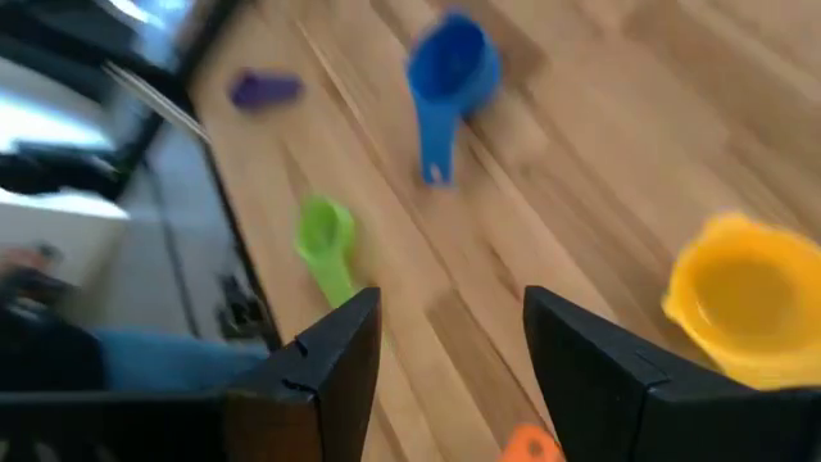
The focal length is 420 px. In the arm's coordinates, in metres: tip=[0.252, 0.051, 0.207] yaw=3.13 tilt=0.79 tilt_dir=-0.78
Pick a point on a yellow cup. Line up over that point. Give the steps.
Yellow cup: pixel (747, 298)
Where the gripper would land: (621, 301)
Error right in the image ~ 0.069 m
Error up in the image ~ 0.002 m
Image right, in the arm's axes = (cos(yaw), sin(yaw)) = (cos(3.13), sin(3.13)) = (-1.000, 0.012)
Image up, in the arm's axes = (-sin(yaw), cos(yaw)) = (-0.012, -1.000)
Move = error right * image right + error up * image up = 0.069 * (-1.000, 0.012) + 0.002 * (-0.012, -1.000) = (-0.069, -0.001) m
New position = tip + move = (0.252, 0.051) + (-0.069, -0.001) = (0.183, 0.050) m
Distance to move = sqrt((-0.069)**2 + (-0.001)**2) = 0.069 m
Already lined up (within 0.02 m)? 0.069 >= 0.02, so no
